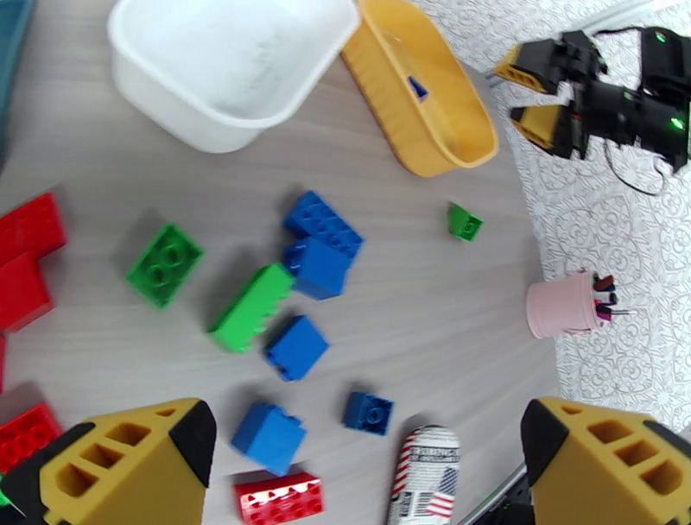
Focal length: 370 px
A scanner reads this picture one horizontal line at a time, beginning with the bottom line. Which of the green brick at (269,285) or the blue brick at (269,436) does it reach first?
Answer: the blue brick
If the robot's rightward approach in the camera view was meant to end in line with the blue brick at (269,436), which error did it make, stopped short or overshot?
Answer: overshot
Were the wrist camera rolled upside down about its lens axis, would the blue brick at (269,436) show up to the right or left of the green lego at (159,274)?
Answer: left
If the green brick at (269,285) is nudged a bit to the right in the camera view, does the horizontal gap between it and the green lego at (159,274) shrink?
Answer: no
